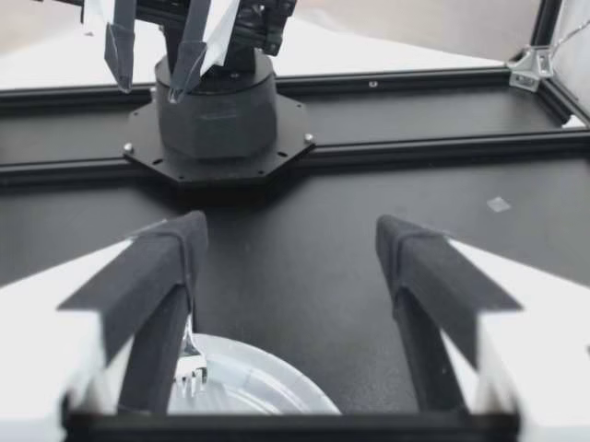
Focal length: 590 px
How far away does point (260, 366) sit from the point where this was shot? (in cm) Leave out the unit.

39.6

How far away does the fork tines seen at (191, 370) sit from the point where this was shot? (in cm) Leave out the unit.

37.7

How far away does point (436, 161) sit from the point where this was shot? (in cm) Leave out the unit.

63.5

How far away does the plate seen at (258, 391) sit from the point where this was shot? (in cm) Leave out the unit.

39.0

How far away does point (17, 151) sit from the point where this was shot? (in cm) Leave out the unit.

63.4

